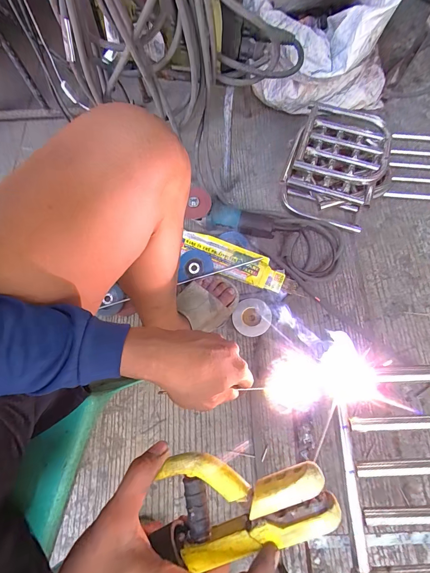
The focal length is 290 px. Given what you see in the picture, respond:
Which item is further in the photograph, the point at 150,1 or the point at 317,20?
the point at 317,20

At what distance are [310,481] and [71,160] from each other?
0.324 metres

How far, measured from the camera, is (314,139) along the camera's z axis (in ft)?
2.700

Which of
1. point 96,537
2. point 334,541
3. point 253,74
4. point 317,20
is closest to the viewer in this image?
point 96,537

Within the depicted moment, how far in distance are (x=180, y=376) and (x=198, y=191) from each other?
0.618m

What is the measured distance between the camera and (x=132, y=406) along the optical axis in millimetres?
696

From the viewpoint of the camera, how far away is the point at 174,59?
24.44 inches

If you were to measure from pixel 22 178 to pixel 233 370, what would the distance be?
0.273 meters

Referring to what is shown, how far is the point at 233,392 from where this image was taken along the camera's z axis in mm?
350

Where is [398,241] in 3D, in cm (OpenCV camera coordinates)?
(51.3, -12.5, 81.7)

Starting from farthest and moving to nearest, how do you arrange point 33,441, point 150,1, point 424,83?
point 424,83, point 150,1, point 33,441

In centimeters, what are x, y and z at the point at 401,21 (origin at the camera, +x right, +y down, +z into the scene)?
(69.8, -99.3, 109.3)

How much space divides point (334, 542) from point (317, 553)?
0.99 inches

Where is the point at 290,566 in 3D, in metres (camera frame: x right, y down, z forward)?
(0.150, 0.561, 0.582)

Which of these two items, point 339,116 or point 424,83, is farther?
point 424,83

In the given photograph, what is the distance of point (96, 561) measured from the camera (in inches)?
8.18

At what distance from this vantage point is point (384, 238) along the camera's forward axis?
82.0 centimetres

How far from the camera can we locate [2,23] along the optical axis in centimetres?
73.2

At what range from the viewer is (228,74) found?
2.150 feet

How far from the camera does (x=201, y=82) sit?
0.657m

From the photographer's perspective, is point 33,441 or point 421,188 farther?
point 421,188

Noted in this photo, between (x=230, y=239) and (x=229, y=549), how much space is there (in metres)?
0.687

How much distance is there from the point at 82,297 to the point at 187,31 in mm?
584
